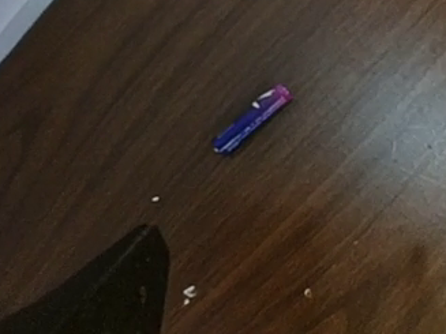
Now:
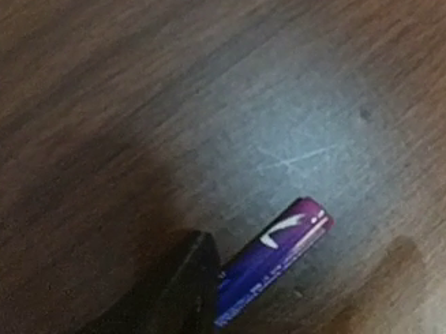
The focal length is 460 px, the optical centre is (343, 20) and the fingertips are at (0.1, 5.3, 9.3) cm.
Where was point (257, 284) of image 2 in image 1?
[247, 127]
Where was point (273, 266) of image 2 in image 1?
[256, 118]
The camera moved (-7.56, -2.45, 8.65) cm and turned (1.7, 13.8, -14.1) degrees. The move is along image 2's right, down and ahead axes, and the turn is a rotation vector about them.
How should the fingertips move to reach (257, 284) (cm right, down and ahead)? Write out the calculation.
In image 1: (247, 127)
Lens distortion: too large to triangulate
Depth ≈ 9.7 cm
Right of the camera ≈ -2.1 cm
Down from the camera ≈ 6.3 cm
From the fingertips = (right, down, depth) - fingertips = (-2.1, 6.3, 9.7) - (0.1, 5.3, 9.3) = (-2.2, 1.0, 0.4) cm
If I closed now, would that point be between the fingertips? maybe
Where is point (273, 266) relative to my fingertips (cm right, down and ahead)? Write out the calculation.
In image 1: (256, 118)
Lens distortion: too large to triangulate
Depth ≈ 9.9 cm
Right of the camera ≈ -1.7 cm
Down from the camera ≈ 5.9 cm
From the fingertips = (right, down, depth) - fingertips = (-1.7, 5.9, 9.9) - (0.1, 5.3, 9.3) = (-1.8, 0.6, 0.6) cm
If I closed now, would that point be between the fingertips? yes
